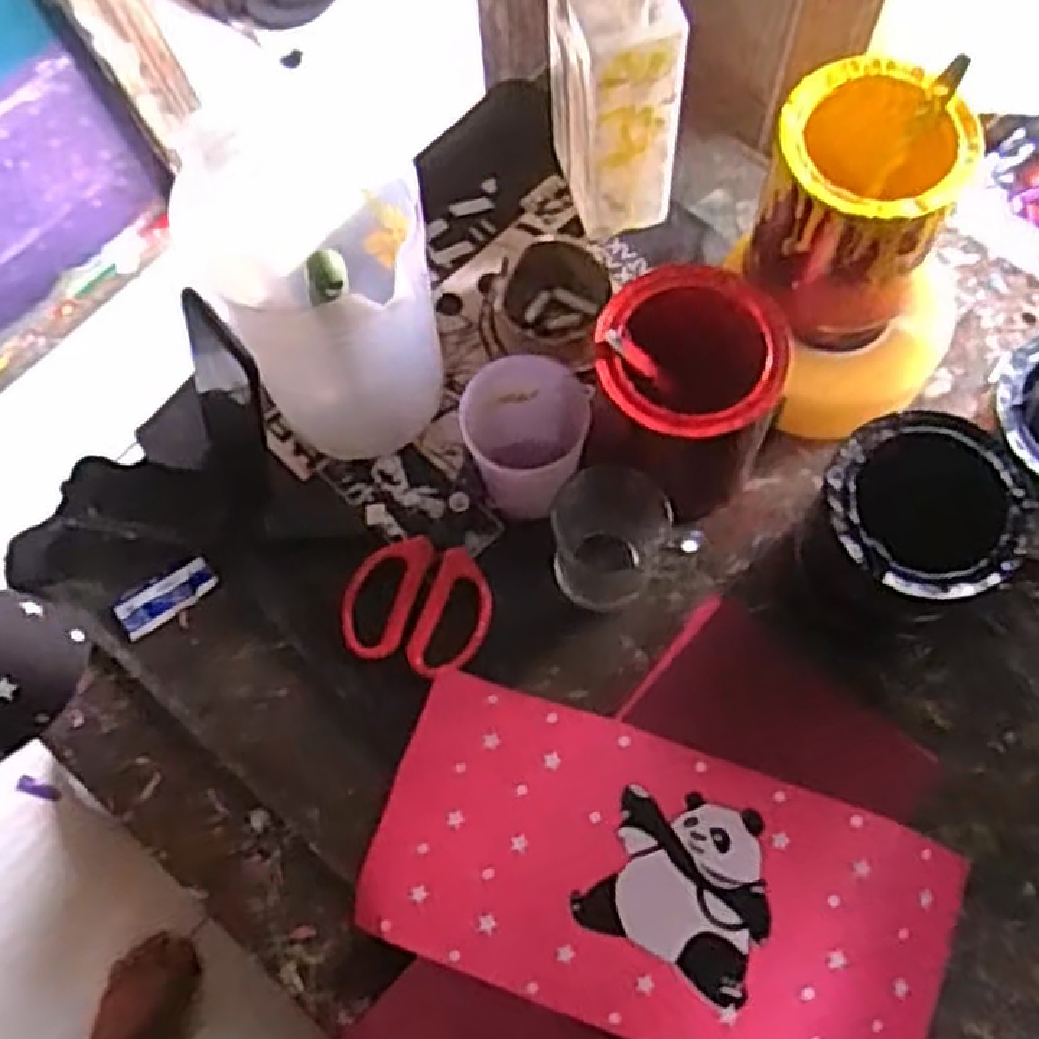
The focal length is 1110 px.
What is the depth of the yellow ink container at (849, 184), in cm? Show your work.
Opposite edges: (958, 64), (804, 344)
Actual size ≈ 19.5 cm
Size in pixels = sqrt((958 - 804)^2 + (344 - 64)^2) = 320 px
Distance from the camera = focal length * actual size / size in pixels = 1110 * 19.5 / 320 = 67.6 cm
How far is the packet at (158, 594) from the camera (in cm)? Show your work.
Opposite edges: (119, 625), (212, 568)
Actual size ≈ 7.2 cm
Size in pixels = sqrt((212 - 119)^2 + (625 - 568)^2) = 109 px
Distance from the camera = focal length * actual size / size in pixels = 1110 * 7.2 / 109 = 73.3 cm
